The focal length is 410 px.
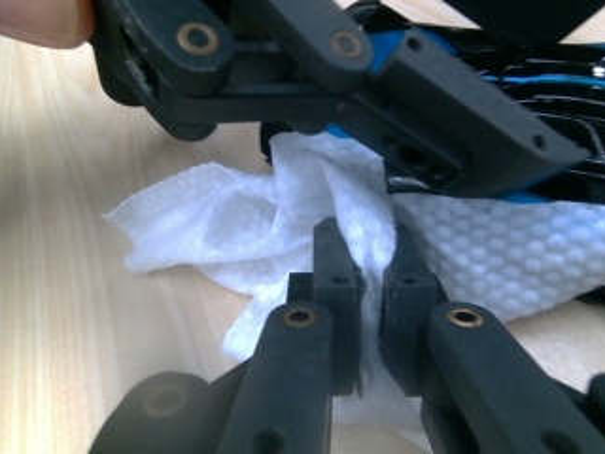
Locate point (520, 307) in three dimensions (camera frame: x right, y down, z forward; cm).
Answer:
(4.6, 1.7, 8.5)

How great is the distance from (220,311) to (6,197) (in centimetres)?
13.8

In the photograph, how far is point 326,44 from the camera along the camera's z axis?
0.06 metres

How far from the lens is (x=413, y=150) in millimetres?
75

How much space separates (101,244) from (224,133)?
64 millimetres

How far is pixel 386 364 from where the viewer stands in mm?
69

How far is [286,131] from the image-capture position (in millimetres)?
104

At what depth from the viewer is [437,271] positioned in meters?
0.09

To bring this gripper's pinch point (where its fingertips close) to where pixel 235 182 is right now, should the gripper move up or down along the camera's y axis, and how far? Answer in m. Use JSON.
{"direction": "up", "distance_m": 0.019}

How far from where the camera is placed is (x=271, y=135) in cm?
11.0

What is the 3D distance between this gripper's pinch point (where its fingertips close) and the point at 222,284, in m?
0.04

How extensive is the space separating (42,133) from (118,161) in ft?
0.22

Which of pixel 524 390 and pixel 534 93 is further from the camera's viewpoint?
pixel 534 93

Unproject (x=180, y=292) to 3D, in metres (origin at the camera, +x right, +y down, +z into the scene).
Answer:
(-0.039, 0.021, 0.134)

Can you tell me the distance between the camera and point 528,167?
2.70 inches

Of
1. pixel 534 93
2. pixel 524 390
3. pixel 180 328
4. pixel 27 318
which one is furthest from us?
pixel 27 318

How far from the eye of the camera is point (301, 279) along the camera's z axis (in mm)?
77

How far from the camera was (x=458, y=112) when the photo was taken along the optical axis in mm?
66

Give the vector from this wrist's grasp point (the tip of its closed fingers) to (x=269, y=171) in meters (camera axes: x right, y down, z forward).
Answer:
(-0.026, -0.027, 0.037)

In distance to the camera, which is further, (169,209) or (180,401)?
(169,209)

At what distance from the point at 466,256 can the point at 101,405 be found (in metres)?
0.11

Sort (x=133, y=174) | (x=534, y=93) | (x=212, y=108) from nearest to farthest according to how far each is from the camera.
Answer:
1. (x=212, y=108)
2. (x=534, y=93)
3. (x=133, y=174)

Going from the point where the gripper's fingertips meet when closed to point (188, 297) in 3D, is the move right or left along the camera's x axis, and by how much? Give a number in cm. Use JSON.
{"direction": "left", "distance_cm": 5.0}

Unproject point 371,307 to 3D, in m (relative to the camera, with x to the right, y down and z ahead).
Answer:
(0.013, 0.015, 0.074)
